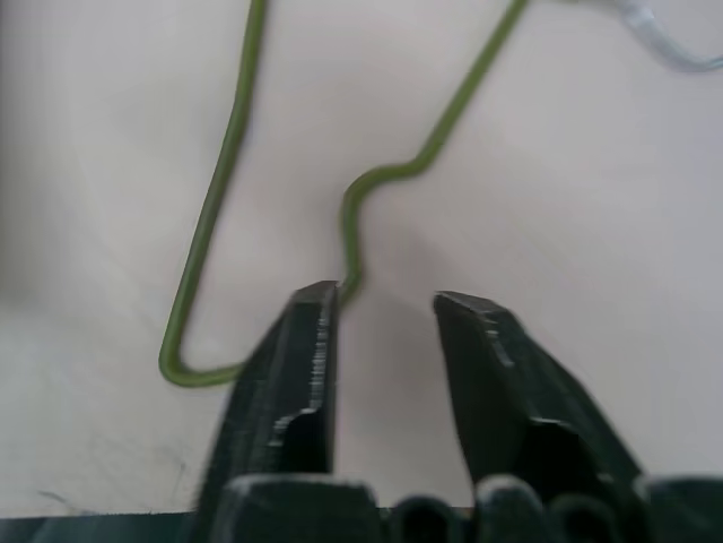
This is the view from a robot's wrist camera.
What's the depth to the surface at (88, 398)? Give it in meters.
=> 0.109 m.
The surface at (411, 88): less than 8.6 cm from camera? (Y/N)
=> N.
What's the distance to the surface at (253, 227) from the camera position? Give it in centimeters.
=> 11.7 cm.
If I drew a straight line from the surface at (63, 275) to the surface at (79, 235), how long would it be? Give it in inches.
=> 0.4 in.
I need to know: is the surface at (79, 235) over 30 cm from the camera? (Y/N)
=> N.
